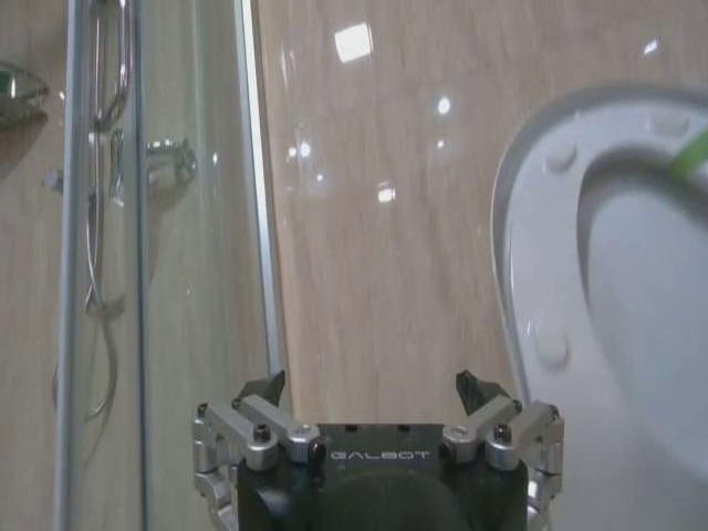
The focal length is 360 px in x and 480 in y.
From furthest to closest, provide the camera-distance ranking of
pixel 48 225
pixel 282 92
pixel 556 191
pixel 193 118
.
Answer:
pixel 48 225, pixel 282 92, pixel 193 118, pixel 556 191

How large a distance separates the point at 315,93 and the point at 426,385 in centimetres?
60.3

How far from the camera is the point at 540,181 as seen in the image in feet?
1.58

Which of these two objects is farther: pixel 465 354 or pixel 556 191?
pixel 465 354

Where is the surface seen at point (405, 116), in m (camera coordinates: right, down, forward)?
(0.113, -0.274, 0.849)

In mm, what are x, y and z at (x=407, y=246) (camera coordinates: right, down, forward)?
(106, -40, 765)

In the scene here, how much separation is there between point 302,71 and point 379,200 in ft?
1.19

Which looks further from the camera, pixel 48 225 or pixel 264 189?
pixel 48 225

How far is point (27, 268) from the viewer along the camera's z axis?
1.09 meters

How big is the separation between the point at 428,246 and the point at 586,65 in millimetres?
451

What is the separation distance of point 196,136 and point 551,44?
813 millimetres

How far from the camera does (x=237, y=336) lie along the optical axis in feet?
2.44

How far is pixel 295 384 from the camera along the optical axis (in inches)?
29.51

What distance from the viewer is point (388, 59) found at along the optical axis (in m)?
0.89

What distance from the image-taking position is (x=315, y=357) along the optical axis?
2.468 feet

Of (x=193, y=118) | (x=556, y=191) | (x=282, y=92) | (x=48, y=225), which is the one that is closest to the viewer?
(x=556, y=191)

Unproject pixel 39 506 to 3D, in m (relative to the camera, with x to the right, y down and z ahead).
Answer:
(-0.798, 0.441, 0.903)

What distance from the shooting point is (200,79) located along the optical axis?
32.34 inches

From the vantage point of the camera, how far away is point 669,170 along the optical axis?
454mm

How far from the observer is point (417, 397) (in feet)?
2.27

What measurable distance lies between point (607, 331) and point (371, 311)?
41.6 centimetres

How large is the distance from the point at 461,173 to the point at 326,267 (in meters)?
0.33

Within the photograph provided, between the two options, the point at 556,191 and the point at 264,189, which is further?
the point at 264,189
